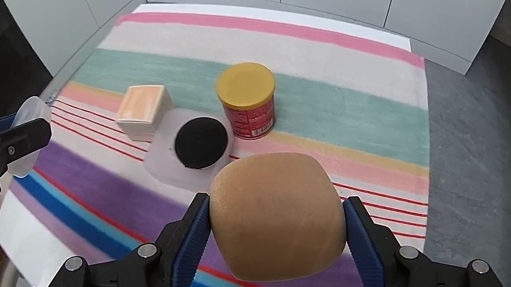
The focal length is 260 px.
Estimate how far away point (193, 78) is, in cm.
33.4
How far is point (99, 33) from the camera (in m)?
1.112
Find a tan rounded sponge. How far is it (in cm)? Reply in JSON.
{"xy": [277, 218], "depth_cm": 10.2}
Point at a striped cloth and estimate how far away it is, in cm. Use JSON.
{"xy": [350, 97], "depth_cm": 31.1}
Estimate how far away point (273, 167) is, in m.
0.118
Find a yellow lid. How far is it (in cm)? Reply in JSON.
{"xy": [244, 85], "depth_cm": 24.4}
